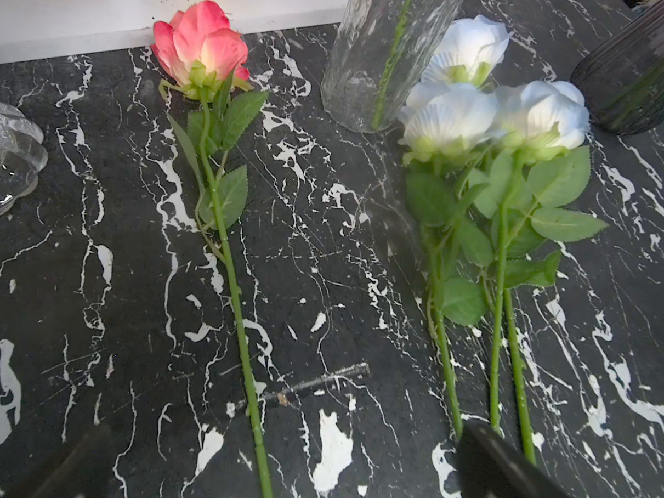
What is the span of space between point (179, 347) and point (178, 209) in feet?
0.307

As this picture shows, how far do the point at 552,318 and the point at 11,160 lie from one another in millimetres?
416

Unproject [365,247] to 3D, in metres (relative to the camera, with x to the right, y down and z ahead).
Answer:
(0.024, -0.002, 0.296)

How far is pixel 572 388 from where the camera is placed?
0.301m

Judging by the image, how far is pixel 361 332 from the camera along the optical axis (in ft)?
0.875

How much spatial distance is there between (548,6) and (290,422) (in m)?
0.608

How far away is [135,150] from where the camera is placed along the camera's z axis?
0.266 metres

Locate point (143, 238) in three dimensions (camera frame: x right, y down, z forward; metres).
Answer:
(-0.132, -0.007, 0.243)

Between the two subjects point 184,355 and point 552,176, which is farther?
point 552,176

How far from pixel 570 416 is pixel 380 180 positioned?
21.5 cm

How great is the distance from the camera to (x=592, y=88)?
1.448ft

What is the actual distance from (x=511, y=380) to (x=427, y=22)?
24.7 centimetres

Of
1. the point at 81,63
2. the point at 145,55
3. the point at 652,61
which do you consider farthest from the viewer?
the point at 652,61

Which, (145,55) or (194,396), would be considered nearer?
(194,396)

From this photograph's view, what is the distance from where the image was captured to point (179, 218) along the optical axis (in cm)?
25.6

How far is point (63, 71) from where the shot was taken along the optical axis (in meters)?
0.273

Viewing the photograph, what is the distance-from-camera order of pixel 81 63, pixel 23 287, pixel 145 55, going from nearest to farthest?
pixel 23 287 → pixel 81 63 → pixel 145 55

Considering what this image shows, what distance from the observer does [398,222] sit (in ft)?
1.034

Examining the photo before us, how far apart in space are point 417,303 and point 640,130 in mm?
361

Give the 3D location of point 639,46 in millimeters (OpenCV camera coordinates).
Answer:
(306, -192, 405)

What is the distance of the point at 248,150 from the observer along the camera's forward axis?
29.9 cm

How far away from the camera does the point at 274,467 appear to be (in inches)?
8.53

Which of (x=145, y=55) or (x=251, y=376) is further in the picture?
(x=145, y=55)
